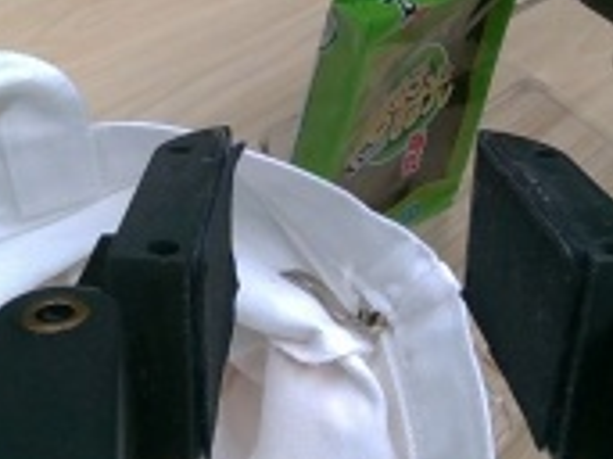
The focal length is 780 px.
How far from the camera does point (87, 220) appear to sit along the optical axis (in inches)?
8.96

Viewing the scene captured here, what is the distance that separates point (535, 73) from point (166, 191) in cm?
41.5

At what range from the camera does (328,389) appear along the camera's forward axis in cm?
21.9

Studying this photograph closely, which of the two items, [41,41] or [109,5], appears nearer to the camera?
[41,41]

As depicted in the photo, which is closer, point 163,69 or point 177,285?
point 177,285

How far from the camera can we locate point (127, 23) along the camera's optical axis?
0.399 metres

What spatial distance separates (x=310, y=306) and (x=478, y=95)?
135 mm

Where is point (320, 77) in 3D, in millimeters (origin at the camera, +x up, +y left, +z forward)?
(47, -4, 235)

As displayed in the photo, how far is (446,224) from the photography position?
36.6 cm

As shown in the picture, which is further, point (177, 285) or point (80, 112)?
point (80, 112)

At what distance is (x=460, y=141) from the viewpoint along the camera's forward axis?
32.5 centimetres

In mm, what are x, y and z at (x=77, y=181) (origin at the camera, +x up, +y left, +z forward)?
(14, 64, 215)

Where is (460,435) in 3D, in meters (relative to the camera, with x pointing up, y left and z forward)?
(-0.052, -0.039, 0.197)

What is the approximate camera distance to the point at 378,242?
0.218 meters

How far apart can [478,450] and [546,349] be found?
0.111 m

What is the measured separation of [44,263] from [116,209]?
0.026m

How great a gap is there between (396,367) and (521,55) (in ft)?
1.033

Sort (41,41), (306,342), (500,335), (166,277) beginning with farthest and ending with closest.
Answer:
(41,41), (306,342), (500,335), (166,277)

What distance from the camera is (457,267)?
350mm

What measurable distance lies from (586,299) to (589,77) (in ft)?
1.438

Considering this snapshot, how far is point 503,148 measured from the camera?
10.7cm

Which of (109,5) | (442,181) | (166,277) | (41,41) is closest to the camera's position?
(166,277)

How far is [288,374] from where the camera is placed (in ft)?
0.728
